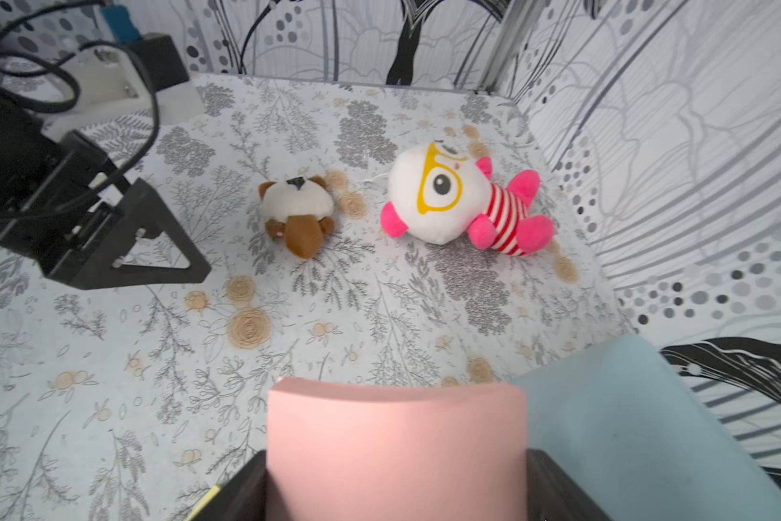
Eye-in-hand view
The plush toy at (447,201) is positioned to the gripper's right.
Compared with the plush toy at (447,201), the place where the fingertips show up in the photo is lower.
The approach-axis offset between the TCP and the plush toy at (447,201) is 29 cm.
